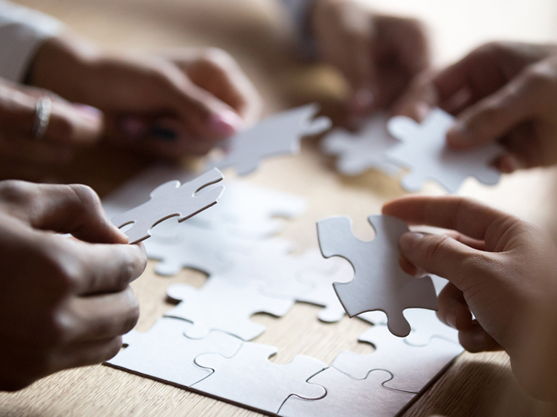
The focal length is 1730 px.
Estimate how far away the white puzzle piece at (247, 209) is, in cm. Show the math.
Opposite edges: (187, 222), (306, 202)
Real size ≈ 5.8 cm
Apparent size = sqrt((306 - 187)^2 + (222 - 202)^2) = 121 px
Distance = focal length * real size / apparent size = 1730 * 5.8 / 121 = 82.9 cm
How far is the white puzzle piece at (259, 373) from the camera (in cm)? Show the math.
Opposite edges: (194, 359), (324, 394)
Real size ≈ 5.5 cm
Apparent size = sqrt((324 - 194)^2 + (394 - 359)^2) = 135 px
Distance = focal length * real size / apparent size = 1730 * 5.5 / 135 = 70.5 cm
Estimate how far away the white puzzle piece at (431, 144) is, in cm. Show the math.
Opposite edges: (385, 152), (501, 152)
Real size ≈ 5.6 cm
Apparent size = 501 - 385 = 116 px
Distance = focal length * real size / apparent size = 1730 * 5.6 / 116 = 83.5 cm
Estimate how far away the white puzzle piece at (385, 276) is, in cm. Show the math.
Opposite edges: (346, 217), (399, 337)
Real size ≈ 5.5 cm
Apparent size = sqrt((399 - 346)^2 + (337 - 217)^2) = 131 px
Distance = focal length * real size / apparent size = 1730 * 5.5 / 131 = 72.6 cm
